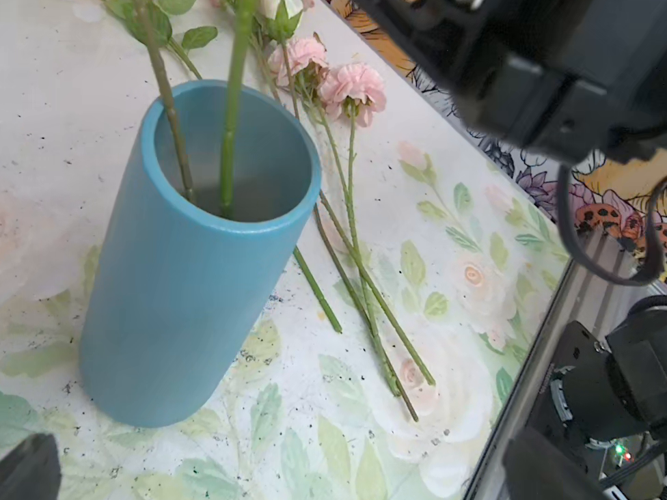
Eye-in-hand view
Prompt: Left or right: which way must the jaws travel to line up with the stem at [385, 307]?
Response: right

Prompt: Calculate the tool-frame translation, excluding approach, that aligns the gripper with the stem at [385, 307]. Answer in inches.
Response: 3.5 in right, then 7.1 in down

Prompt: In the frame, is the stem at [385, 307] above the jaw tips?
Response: yes

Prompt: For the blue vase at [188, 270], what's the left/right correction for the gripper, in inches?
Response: 1.4 in left

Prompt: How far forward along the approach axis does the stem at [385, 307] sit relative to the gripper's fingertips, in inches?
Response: 10.6 in

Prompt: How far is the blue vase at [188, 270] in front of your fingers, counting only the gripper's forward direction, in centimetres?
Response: 7.6 cm

